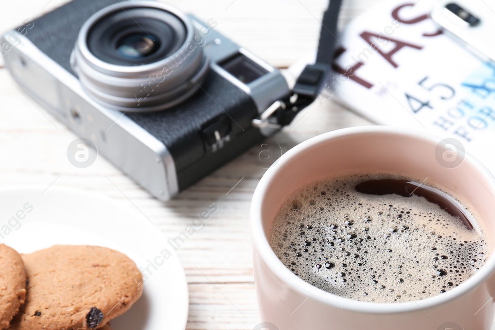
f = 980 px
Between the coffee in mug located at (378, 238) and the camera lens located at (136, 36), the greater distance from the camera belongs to the camera lens.
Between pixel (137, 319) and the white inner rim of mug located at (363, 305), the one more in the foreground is the white inner rim of mug located at (363, 305).
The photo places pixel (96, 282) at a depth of 37.2 centimetres.
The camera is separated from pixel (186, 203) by 45.2 centimetres.
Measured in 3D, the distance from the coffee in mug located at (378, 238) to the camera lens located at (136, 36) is 17.5 centimetres.
